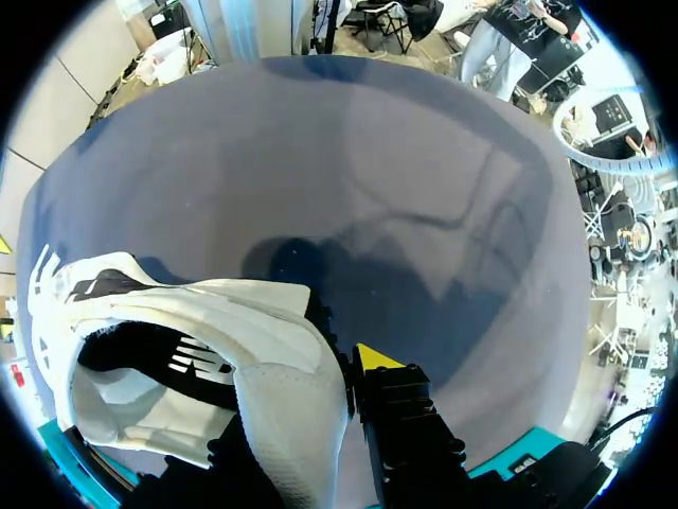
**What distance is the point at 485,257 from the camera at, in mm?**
approximately 212 mm

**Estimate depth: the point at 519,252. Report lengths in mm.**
approximately 222 mm

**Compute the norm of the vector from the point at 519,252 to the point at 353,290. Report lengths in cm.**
approximately 23.0 cm

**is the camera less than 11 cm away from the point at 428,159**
no

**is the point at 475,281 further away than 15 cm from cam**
yes

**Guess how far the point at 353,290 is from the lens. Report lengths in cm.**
approximately 19.0 cm

